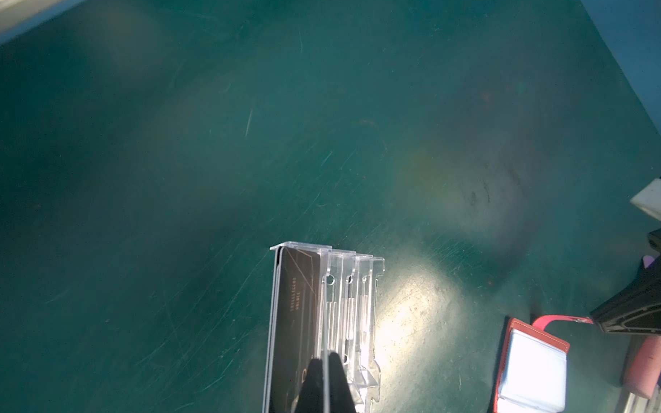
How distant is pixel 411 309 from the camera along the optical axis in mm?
239

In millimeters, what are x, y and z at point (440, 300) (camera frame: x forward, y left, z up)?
(252, -114, -92)

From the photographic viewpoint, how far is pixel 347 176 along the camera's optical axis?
23.1 cm

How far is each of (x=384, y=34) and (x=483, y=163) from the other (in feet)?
0.576

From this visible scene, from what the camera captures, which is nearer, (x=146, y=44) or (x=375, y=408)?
(x=146, y=44)

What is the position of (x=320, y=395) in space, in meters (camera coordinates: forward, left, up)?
(0.069, 0.003, -0.052)

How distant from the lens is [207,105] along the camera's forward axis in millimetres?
196

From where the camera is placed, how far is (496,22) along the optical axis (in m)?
0.326

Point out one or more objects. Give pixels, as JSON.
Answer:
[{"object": "dark credit card", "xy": [297, 308]}]

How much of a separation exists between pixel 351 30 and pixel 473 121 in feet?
0.557

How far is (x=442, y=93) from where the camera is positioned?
0.283 m

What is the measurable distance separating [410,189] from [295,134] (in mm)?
128

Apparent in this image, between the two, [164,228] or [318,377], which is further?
[164,228]

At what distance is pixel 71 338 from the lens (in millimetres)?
151

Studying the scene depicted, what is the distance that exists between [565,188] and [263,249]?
0.402m

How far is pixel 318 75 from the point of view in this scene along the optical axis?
0.233 m

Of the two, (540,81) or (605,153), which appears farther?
(605,153)

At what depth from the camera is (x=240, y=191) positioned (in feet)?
0.647
